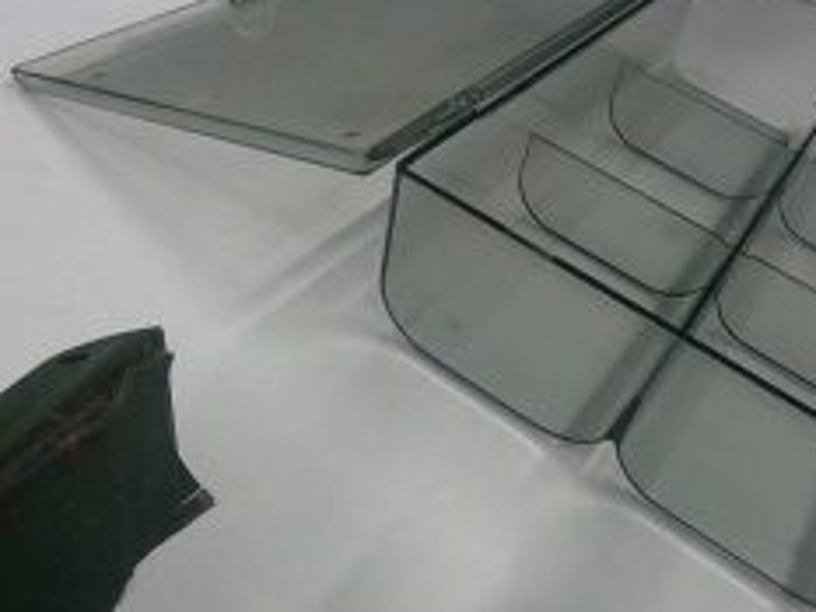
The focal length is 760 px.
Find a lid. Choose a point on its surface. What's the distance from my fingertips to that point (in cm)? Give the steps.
Where the fingertips would meet: at (527, 383), depth ~ 11.2 cm
Lid: at (341, 54), depth ~ 25.0 cm
Ahead = object depth - fingertip depth = 25.0 - 11.2 = 13.8 cm
Right of the fingertips ~ -4.8 cm
Down from the fingertips ~ -10.1 cm
Total distance = sqrt(ahead**2 + right**2 + down**2) = sqrt(13.8**2 + (-4.8)**2 + (-10.1)**2) = 17.8 cm
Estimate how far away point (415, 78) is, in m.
0.249
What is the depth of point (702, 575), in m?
0.150
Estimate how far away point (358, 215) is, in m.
0.200
